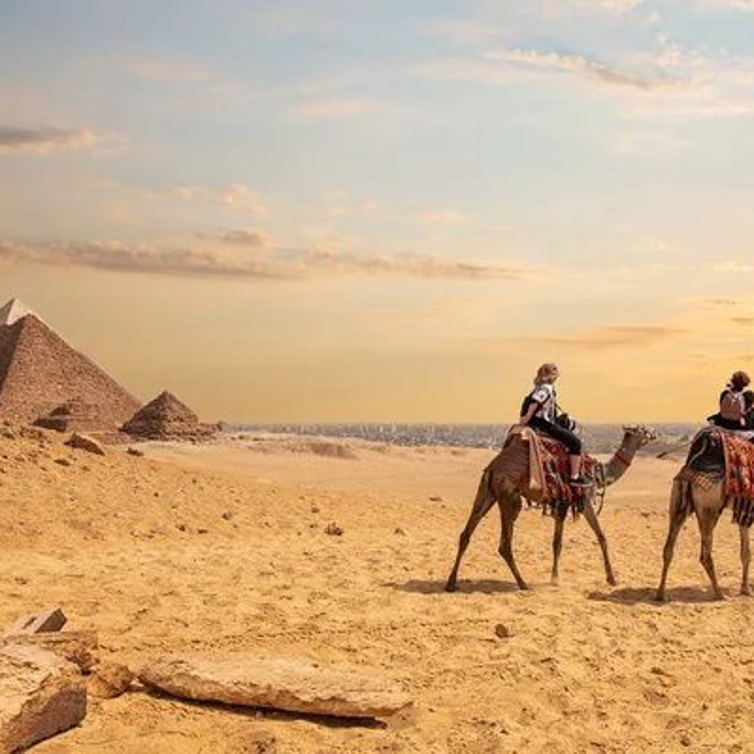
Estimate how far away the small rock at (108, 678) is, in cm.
558.2
